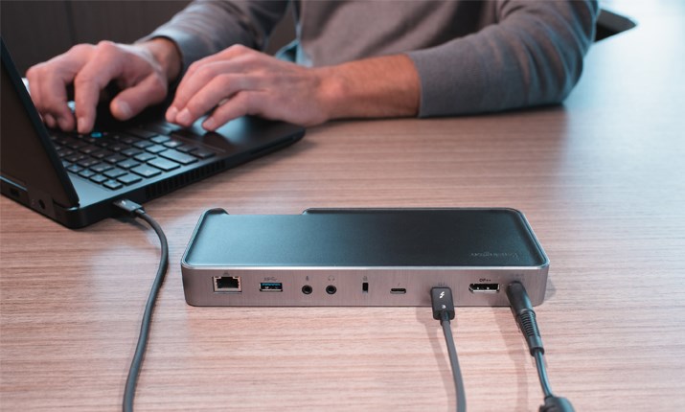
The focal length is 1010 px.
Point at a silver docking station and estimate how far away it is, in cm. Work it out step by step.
Location: (362, 257)
Endpoints: (181, 263), (546, 257)
Apparent size = √((546 - 181)² + (263 - 257)²) = 365 px
True size ≈ 25.0 cm
Depth = focal length · true size / apparent size = 1010 · 25.0 / 365 = 69.2 cm
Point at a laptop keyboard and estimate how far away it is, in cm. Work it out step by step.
Location: (125, 154)
Endpoints: (59, 156), (215, 152)
Apparent size = √((215 - 59)² + (156 - 152)²) = 156 px
True size ≈ 13.4 cm
Depth = focal length · true size / apparent size = 1010 · 13.4 / 156 = 86.8 cm
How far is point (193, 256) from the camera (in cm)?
68.8
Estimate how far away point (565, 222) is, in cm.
78.4
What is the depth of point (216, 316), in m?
0.683
